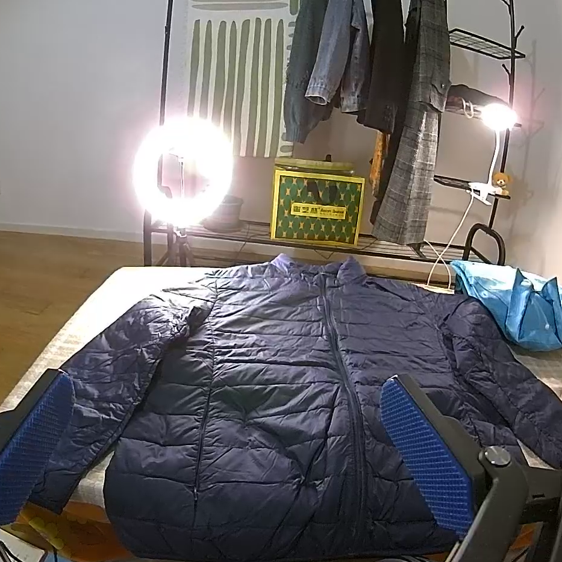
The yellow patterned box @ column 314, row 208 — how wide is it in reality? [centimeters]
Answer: 33.8
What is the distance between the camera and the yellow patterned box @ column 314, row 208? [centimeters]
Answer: 134.4
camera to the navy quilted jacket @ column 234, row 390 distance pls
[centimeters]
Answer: 51.2
